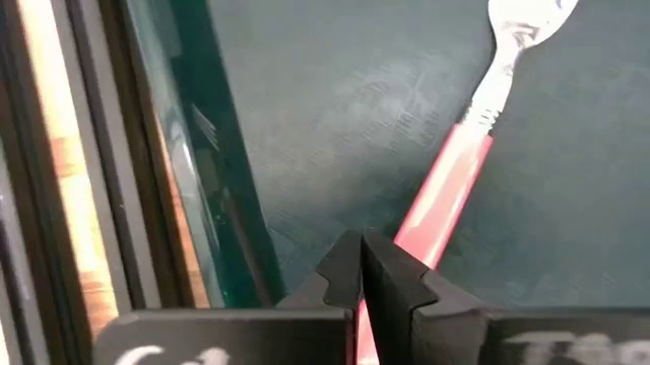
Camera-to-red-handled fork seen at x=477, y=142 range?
11.9cm
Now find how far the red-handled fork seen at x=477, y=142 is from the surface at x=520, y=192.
2.7cm
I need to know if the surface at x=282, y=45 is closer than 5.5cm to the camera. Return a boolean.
False
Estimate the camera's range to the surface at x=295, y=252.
13.7cm
